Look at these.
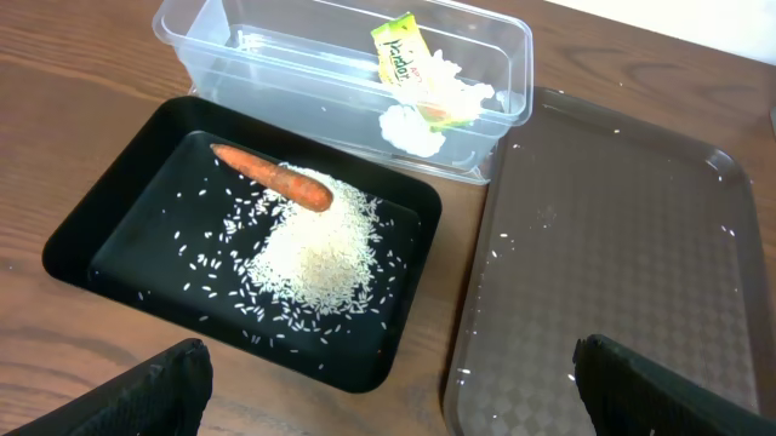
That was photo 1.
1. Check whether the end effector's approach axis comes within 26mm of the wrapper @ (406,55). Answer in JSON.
{"estimate": false}
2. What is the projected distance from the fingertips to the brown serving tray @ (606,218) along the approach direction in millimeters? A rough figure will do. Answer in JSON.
{"estimate_mm": 306}
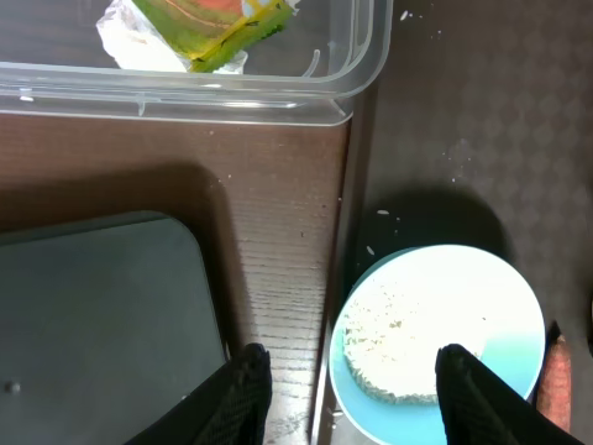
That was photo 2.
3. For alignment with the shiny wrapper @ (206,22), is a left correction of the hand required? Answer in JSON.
{"estimate": true}
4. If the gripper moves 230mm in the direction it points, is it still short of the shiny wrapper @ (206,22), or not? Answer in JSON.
{"estimate": false}
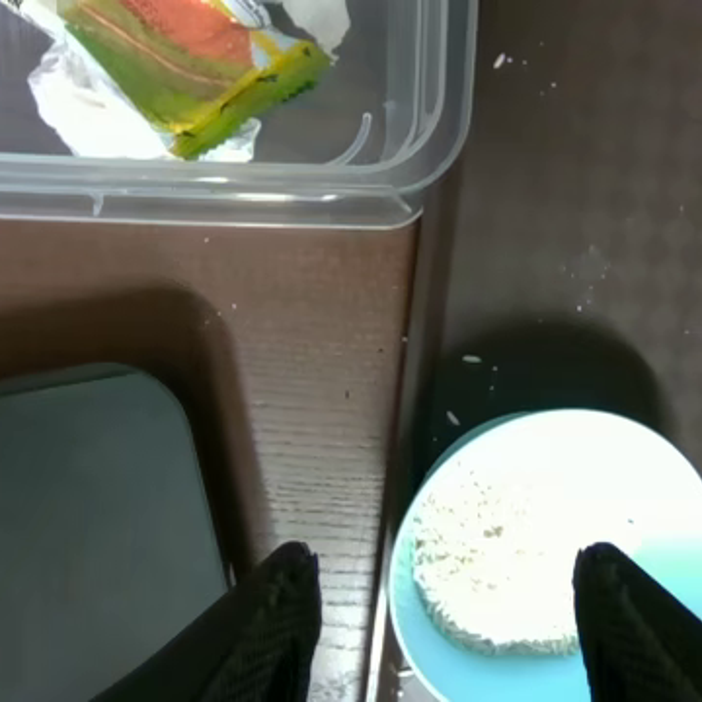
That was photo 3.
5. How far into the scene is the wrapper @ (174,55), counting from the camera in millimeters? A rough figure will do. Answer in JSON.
{"estimate_mm": 181}
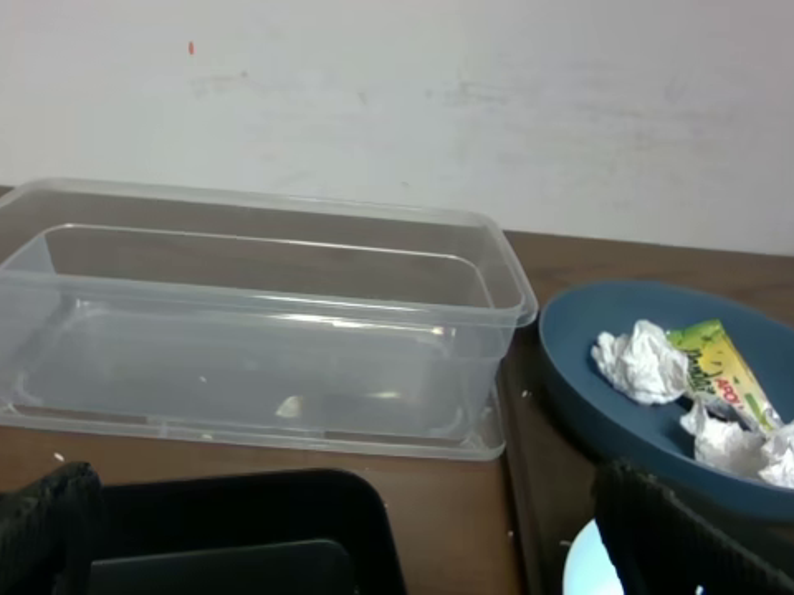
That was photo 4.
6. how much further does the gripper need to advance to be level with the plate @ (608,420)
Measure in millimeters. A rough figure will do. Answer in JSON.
{"estimate_mm": 157}
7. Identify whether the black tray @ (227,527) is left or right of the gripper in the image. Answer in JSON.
{"estimate": "left"}
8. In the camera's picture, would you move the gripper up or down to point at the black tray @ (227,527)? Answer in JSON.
{"estimate": "down"}
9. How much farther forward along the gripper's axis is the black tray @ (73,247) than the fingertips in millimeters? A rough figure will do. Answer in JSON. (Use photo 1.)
{"estimate_mm": 195}
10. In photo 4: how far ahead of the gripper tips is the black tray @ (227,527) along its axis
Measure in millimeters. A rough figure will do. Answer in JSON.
{"estimate_mm": 107}
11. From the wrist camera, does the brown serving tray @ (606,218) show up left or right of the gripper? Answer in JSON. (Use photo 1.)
{"estimate": "right"}
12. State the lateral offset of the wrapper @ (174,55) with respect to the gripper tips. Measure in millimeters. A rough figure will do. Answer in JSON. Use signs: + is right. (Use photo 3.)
{"right_mm": -77}
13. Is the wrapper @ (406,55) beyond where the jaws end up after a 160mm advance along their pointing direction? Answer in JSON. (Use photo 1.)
{"estimate": true}
